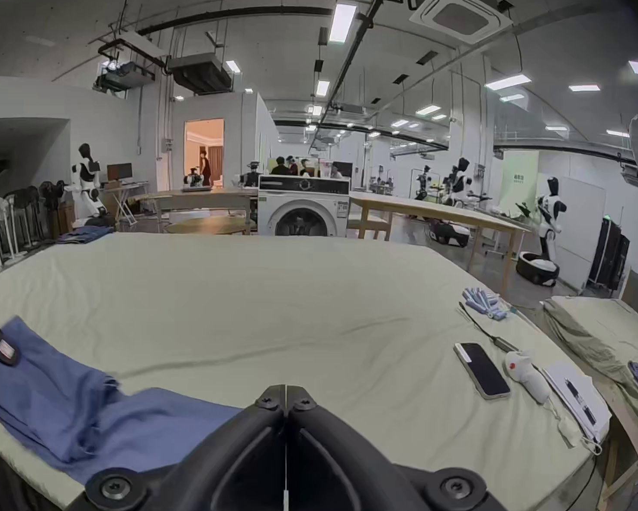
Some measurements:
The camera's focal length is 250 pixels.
Input: What's the depth of the surface at 307,128 in this frame, in feet? Tell me briefly.
Output: Somewhere near 24.0 feet.
Input: The surface at 338,302 is how far from the camera, in feet? Tell me briefly.
Output: Roughly 1.9 feet.
Input: Judge whether the surface at 395,204 lies more than 2 feet away from the camera.
Output: Yes
Input: How far apart, point to point, are the surface at 189,114 and the surface at 438,301, in feet? Tell me briefly.
Output: approx 22.8 feet
Input: As seen in the photo, which lies farther from the camera: the surface at 237,226 or the surface at 189,114? Answer in a sentence.
Output: The surface at 189,114 is the more distant one.
Input: At what distance from the camera does the surface at 438,301 appear, in feet? Tell me briefly.
Output: 2.1 feet.
Input: Looking at this photo, what's the depth of the surface at 136,237, in feet? Answer in a sentence.
Output: It's about 3.2 feet away.
